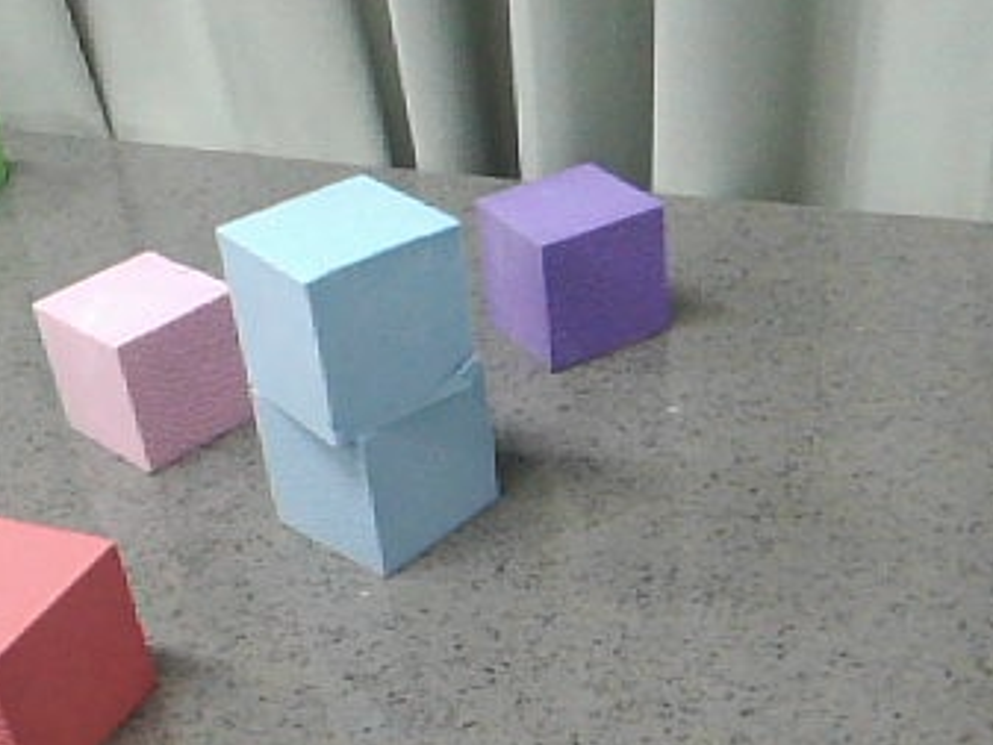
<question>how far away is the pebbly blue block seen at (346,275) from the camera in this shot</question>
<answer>About 451 mm</answer>
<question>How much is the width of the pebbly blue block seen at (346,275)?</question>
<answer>About 80 mm</answer>
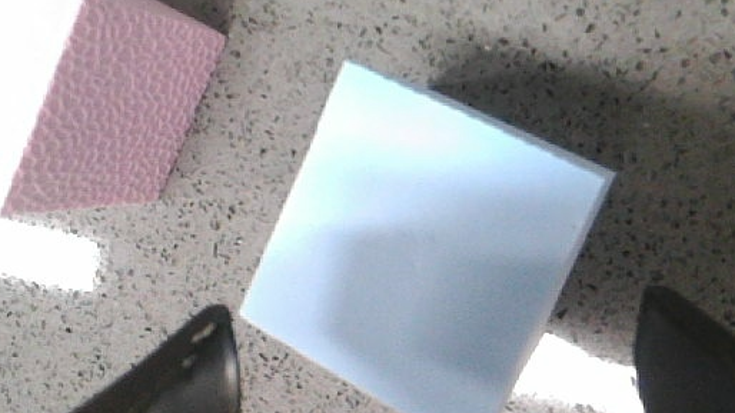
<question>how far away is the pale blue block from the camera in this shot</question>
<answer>About 139 mm</answer>
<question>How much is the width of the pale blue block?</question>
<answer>About 58 mm</answer>
